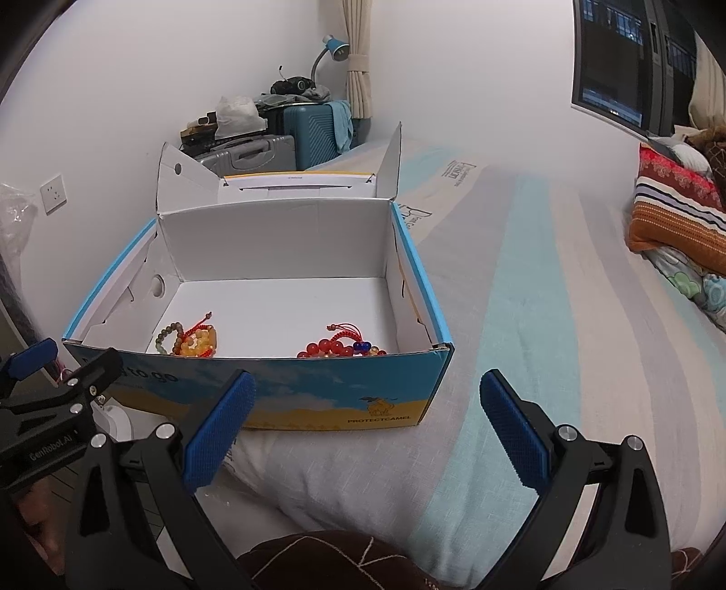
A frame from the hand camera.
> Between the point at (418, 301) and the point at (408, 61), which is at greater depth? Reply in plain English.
From the camera's viewpoint, the farther of the point at (418, 301) and the point at (408, 61) is the point at (408, 61).
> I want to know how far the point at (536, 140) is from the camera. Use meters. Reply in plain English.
Seen from the camera, the point at (536, 140) lies at a depth of 0.951 m.
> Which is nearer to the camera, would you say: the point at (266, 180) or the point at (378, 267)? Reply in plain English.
Of the point at (266, 180) and the point at (378, 267), the one in front from the camera's view is the point at (378, 267).
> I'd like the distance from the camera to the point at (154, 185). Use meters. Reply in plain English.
The point at (154, 185) sits 0.700 m from the camera.
